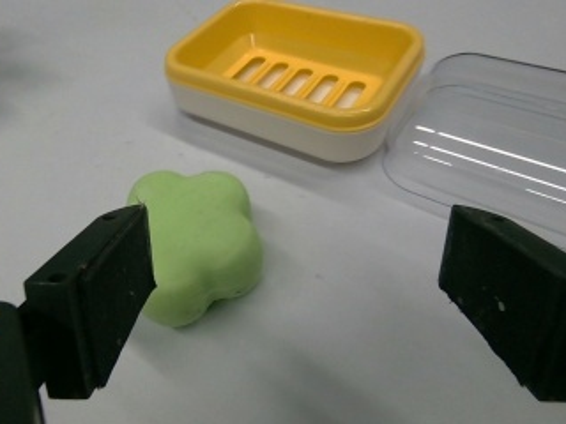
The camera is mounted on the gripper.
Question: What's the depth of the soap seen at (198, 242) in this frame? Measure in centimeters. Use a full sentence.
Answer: The soap seen at (198, 242) has a depth from the camera of 13.7 centimeters.

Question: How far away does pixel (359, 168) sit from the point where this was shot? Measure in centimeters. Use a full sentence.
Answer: The distance from the camera to pixel (359, 168) is 20.0 centimeters.

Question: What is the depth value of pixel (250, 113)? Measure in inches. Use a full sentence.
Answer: The camera sees pixel (250, 113) at a depth of 7.7 inches.

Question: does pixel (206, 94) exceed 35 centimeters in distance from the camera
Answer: no

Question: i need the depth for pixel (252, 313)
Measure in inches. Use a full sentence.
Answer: The distance between the lens and pixel (252, 313) is 6.1 inches.

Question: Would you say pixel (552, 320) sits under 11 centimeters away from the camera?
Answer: yes

